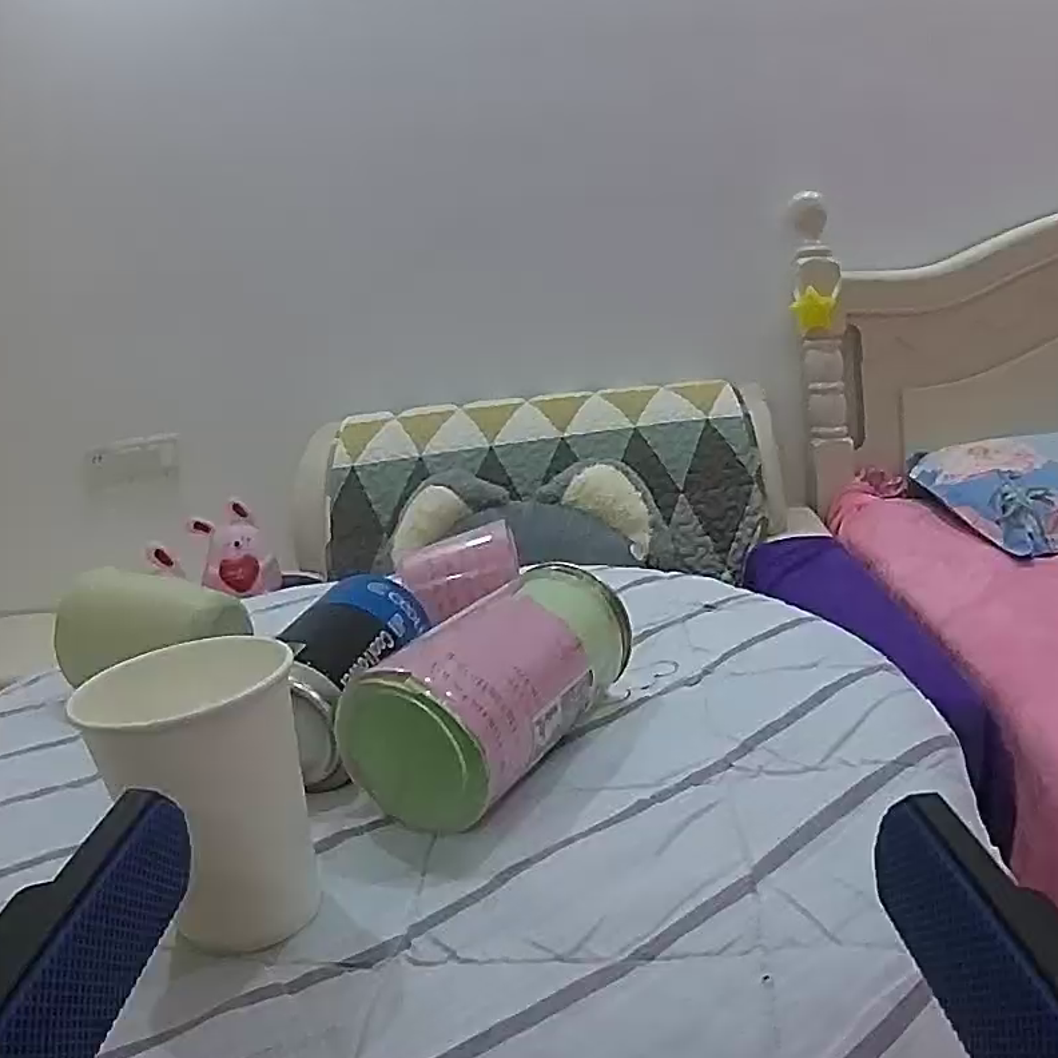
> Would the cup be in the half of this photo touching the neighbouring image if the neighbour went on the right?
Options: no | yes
no
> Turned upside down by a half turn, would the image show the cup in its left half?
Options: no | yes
no
